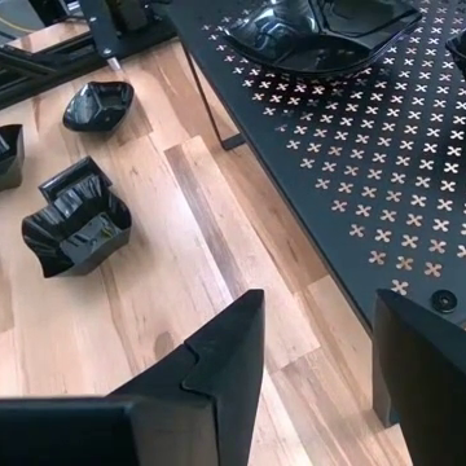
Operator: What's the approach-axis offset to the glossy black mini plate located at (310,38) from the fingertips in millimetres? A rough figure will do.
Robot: 170
